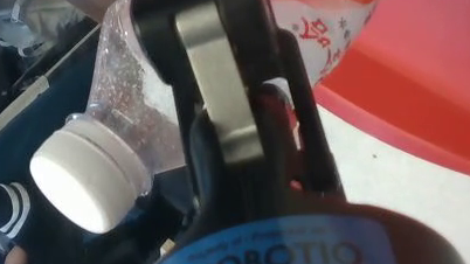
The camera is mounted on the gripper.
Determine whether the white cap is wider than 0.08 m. No.
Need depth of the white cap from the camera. Roughly 0.220 m.
